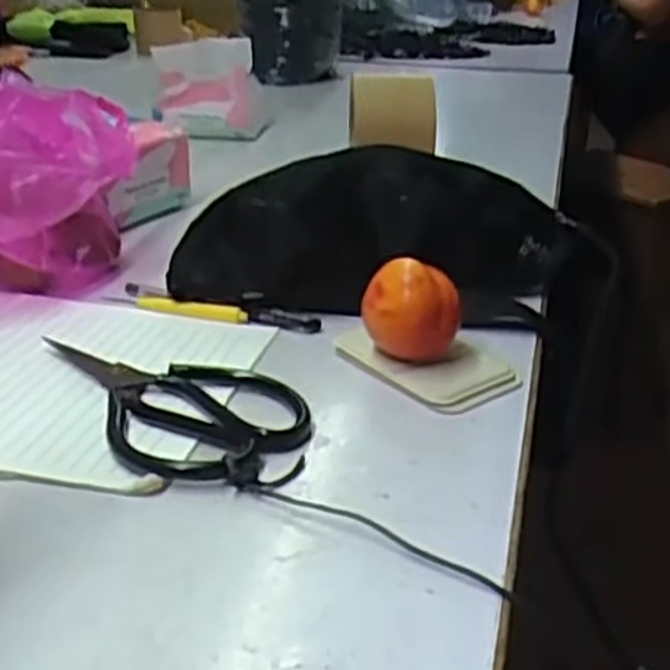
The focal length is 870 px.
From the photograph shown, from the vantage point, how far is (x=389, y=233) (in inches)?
24.50

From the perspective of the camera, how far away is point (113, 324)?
583mm

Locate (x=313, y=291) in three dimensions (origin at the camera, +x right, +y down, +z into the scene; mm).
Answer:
(-14, -29, 587)

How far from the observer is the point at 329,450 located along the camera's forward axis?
447 millimetres

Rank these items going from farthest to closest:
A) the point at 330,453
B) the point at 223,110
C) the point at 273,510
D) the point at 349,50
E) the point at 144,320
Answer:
the point at 349,50 → the point at 223,110 → the point at 144,320 → the point at 330,453 → the point at 273,510

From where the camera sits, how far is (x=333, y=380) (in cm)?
51.6

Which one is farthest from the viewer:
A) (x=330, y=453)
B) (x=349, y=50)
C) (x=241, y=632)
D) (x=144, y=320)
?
(x=349, y=50)

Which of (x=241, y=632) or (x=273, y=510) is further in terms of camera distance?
(x=273, y=510)

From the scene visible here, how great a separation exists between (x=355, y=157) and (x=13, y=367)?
0.851 ft

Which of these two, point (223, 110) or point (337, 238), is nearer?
point (337, 238)

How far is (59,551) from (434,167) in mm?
370

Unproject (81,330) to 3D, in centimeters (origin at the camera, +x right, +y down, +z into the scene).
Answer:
(-15.7, -0.2, 55.6)

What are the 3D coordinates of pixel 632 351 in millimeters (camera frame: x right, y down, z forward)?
(592, 32, 1706)

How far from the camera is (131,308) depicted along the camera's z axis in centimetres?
59.3

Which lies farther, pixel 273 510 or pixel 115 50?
pixel 115 50

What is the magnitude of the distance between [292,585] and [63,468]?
0.449ft

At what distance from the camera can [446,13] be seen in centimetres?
210.6

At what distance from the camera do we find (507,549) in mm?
371

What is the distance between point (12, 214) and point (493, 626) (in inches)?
15.82

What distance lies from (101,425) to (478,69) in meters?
1.245

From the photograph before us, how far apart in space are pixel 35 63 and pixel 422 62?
0.663 meters

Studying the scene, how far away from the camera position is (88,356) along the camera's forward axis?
523mm

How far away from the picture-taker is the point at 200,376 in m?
0.492
